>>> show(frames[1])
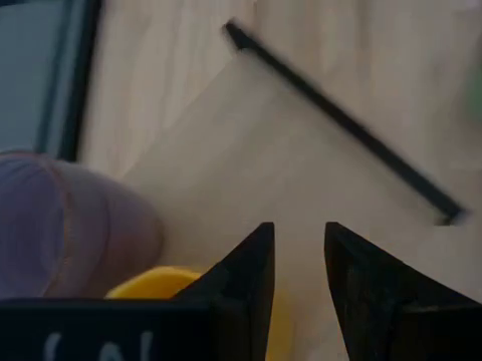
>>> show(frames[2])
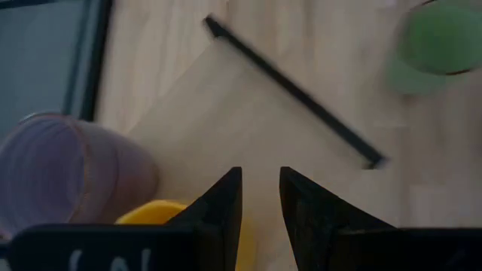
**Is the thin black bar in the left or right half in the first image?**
right

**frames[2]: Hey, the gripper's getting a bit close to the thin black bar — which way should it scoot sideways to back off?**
left

